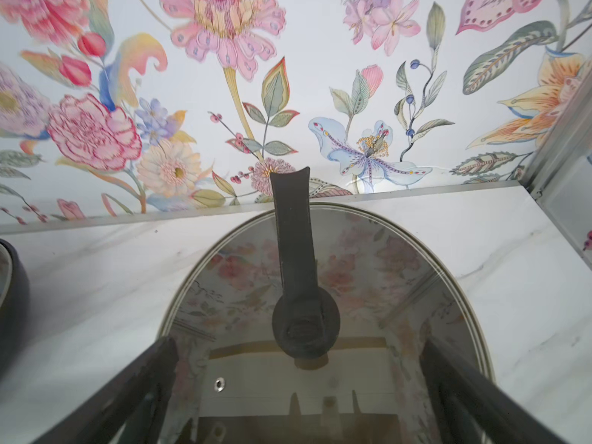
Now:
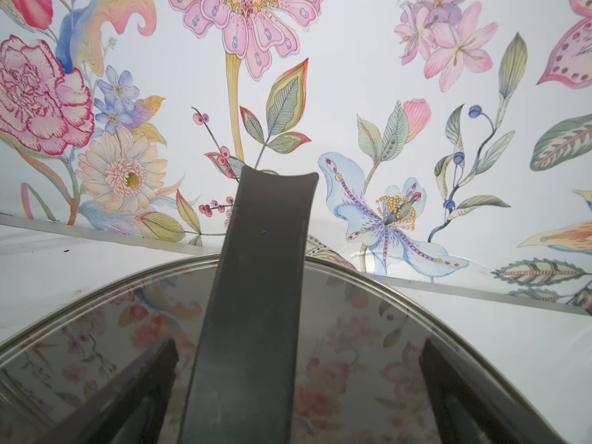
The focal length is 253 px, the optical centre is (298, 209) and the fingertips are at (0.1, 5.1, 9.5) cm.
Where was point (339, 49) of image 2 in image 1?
[305, 44]
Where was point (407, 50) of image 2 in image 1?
[356, 33]
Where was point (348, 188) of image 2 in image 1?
[334, 139]
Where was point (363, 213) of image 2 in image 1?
[349, 153]
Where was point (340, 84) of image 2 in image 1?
[312, 68]
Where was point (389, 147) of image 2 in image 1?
[357, 103]
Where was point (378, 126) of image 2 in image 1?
[346, 91]
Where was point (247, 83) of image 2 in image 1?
[243, 85]
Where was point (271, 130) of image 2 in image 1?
[269, 113]
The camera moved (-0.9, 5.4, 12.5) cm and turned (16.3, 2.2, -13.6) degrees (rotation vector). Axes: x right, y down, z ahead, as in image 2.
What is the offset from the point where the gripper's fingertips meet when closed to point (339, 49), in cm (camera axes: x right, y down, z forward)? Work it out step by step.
Match in image 1: (305, 44)
Lens distortion: small
Without the rotation = (305, 44) rotated by (-16.3, -2.2, 13.6) degrees = (321, 136)
Parallax in y = 136 − 49 = 87 px
Pixels from centre = 136 − 209 = -73 px
Depth = (focal length × move down − pixels from centre × move ahead) ÷ parallax = (253 × 5.4 − (-73) × 12.5) ÷ 87 = (1366.2 − (-912.5)) ÷ 87 = 2278.7 ÷ 87 = 26.2 cm
Right of the camera ≈ 4.3 cm
Down from the camera ≈ -15.4 cm
Offset = (right, down, depth) − fingertips = (4.3, -15.4, 26.2) − (0.1, 5.1, 9.5) = (4.2, -20.5, 16.7) cm
If I closed now, would that point be between the fingertips? no
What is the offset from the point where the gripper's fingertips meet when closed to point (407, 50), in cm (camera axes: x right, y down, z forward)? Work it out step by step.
Match in image 1: (356, 33)
Lens distortion: small
Without the rotation = (356, 33) rotated by (-16.3, -2.2, 13.6) degrees = (366, 139)
Parallax in y = 139 − 50 = 89 px
Pixels from centre = 139 − 209 = -70 px
Depth = (focal length × move down − pixels from centre × move ahead) ÷ parallax = (253 × 5.4 − (-70) × 12.5) ÷ 89 = (1366.2 − (-875)) ÷ 89 = 2241.2 ÷ 89 = 25.2 cm
Right of the camera ≈ 11.0 cm
Down from the camera ≈ -14.7 cm
Offset = (right, down, depth) − fingertips = (11.0, -14.7, 25.2) − (0.1, 5.1, 9.5) = (10.9, -19.8, 15.7) cm
If I closed now, would that point be between the fingertips? no
